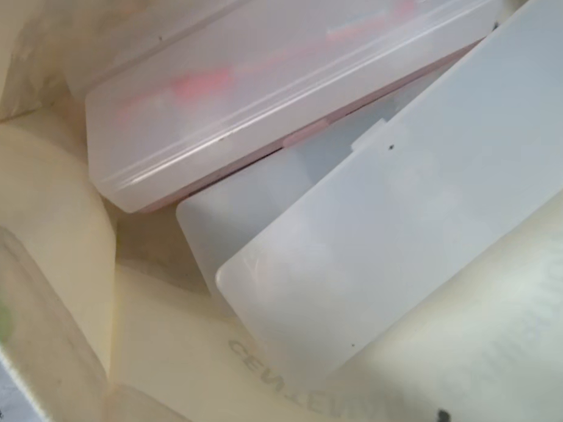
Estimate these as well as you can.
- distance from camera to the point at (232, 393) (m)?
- I'd estimate 0.170 m.
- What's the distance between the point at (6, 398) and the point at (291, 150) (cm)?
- ~24.4 cm
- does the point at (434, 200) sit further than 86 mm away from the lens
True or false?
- True
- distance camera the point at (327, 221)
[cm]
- That's 19.3 cm.
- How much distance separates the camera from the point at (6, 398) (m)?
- About 0.257 m from the camera.
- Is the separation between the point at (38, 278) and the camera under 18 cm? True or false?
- True
